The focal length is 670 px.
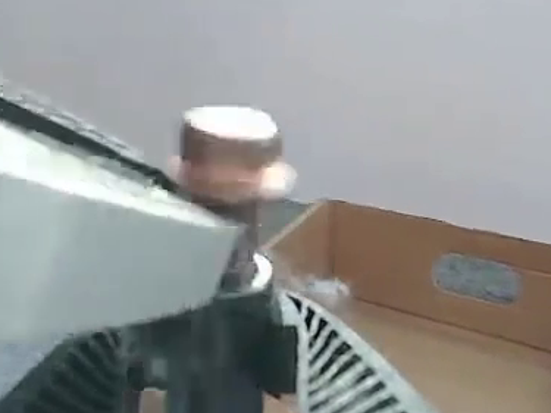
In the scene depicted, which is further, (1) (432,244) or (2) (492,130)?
(2) (492,130)

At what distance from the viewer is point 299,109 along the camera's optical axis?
0.516 m

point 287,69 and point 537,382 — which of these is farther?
point 287,69

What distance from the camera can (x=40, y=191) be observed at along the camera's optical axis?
0.200 ft

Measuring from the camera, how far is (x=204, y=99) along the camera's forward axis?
22.04 inches

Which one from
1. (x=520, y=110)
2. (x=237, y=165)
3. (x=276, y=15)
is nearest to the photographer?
(x=237, y=165)

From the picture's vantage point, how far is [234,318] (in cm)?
11.1

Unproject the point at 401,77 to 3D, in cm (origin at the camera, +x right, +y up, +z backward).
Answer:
(8.9, 9.1, -46.3)

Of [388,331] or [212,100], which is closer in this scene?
[388,331]

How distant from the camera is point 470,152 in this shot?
45.9cm

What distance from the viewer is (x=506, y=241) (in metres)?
0.358

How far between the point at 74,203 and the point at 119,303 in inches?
0.60

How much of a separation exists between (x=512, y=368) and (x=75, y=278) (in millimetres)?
329

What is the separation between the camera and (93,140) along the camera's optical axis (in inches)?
4.30

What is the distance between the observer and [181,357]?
11.4 cm

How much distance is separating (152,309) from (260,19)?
44.9cm

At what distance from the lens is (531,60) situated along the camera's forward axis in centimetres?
41.6

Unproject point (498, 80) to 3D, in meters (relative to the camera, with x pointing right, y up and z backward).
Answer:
(0.145, 0.082, -0.431)

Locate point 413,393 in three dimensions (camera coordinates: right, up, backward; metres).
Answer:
(0.020, -0.027, -0.097)

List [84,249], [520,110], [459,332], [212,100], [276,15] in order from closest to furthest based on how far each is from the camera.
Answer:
[84,249] → [459,332] → [520,110] → [276,15] → [212,100]

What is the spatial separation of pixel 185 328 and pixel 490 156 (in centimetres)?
38.2
